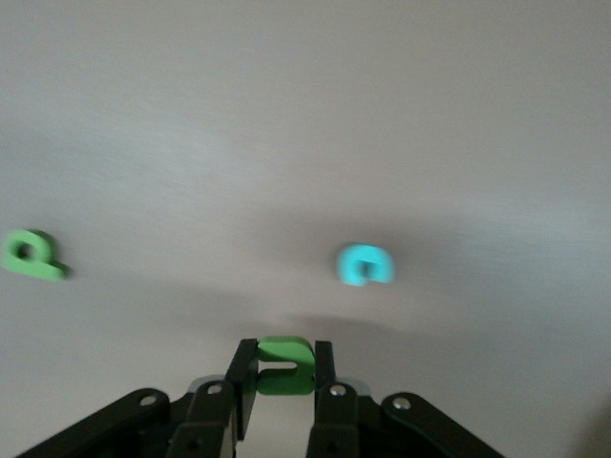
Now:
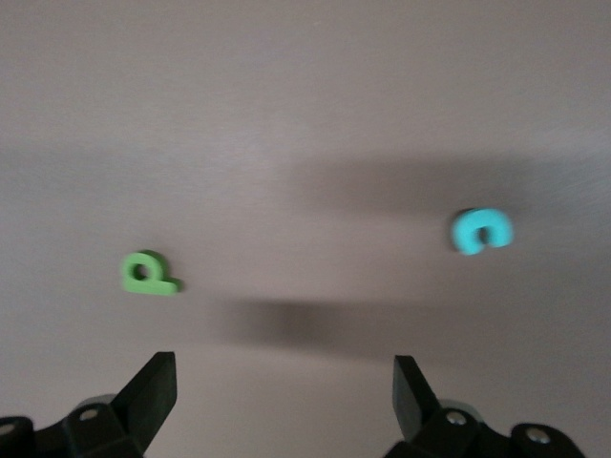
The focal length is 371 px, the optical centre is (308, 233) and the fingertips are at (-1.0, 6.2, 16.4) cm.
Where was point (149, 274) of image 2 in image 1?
[35, 255]
